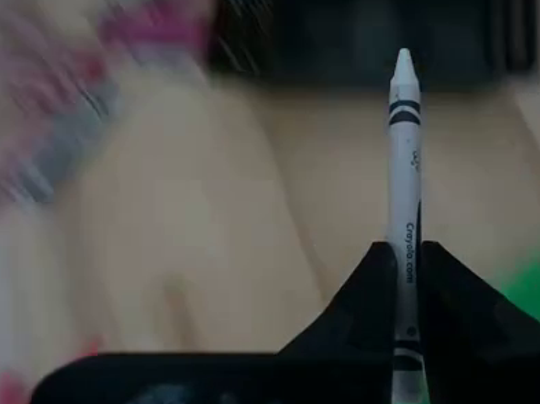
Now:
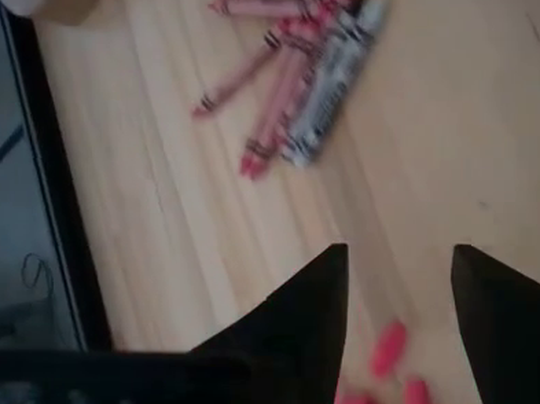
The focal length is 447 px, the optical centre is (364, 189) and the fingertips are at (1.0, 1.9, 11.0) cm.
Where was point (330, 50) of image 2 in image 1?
[71, 114]
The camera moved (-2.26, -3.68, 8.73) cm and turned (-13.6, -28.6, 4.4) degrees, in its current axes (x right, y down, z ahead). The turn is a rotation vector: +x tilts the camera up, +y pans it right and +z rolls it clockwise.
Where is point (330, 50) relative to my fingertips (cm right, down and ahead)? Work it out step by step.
Match in image 1: (71, 114)
Lens distortion: small, but the shift is too small to rely on once the turn is undone
Depth ≈ 21.5 cm
Right of the camera = (x − centre x) × depth / focal length = (330 − 364) × 21.5 / 447 = -1.6 cm
Down from the camera = (y − centre y) × depth / focal length = (50 − 189) × 21.5 / 447 = -6.7 cm
From the fingertips = (right, down, depth) − fingertips = (-1.6, -6.7, 21.5) − (1.0, 1.9, 11.0) = (-2.6, -8.6, 10.5) cm
Between the fingers? no
